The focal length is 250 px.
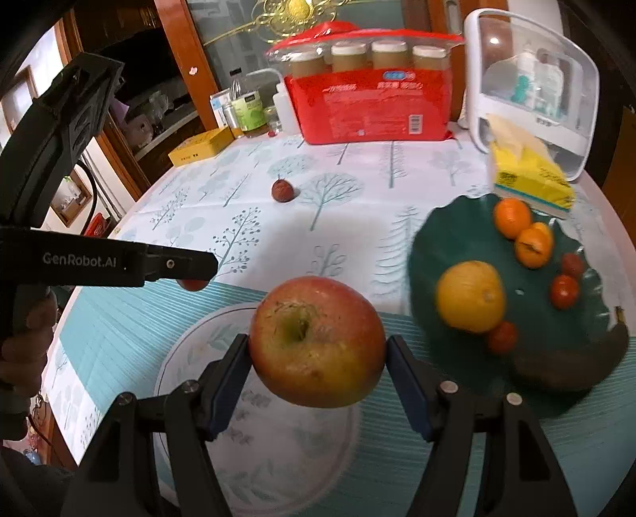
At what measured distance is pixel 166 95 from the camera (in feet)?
3.60

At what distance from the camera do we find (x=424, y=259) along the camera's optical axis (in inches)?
7.86

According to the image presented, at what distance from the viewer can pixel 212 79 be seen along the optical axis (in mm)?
495

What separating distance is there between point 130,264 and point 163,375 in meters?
0.19

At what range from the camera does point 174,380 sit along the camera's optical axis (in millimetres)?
197

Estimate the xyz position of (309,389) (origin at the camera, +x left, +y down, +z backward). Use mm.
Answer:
(4, 44, -85)

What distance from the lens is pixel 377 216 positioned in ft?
0.90

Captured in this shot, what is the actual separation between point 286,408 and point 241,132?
2.147 ft

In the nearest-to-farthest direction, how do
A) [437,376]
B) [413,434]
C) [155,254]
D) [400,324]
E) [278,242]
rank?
[437,376]
[155,254]
[413,434]
[400,324]
[278,242]

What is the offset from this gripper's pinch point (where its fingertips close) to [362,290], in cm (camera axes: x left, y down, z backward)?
(-3.8, -2.1, -9.0)

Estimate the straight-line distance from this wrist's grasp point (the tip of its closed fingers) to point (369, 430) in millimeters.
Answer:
87

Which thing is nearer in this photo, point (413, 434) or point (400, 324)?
point (413, 434)

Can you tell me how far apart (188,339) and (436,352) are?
0.762 feet

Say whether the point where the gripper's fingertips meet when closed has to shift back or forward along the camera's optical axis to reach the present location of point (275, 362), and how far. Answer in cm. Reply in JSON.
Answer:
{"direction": "back", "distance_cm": 3.8}

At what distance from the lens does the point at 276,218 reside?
0.31 meters

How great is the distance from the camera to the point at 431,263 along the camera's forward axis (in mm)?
200

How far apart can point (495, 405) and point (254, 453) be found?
17.2 centimetres

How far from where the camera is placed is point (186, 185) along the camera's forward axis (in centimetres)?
45.9

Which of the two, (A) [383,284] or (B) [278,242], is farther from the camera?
(B) [278,242]

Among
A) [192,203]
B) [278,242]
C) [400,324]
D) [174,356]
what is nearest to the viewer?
[400,324]

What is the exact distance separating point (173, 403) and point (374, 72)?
436 millimetres

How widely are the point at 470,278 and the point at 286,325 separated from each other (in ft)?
0.42

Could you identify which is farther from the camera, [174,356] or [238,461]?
[174,356]

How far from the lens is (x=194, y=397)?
66 mm

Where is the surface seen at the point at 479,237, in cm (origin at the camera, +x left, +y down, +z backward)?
(-17.1, -3.9, -21.7)

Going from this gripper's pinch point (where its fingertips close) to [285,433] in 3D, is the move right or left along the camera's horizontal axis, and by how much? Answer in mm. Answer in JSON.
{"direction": "left", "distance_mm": 27}

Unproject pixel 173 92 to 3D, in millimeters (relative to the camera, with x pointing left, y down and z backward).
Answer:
(1269, -1577, -1377)
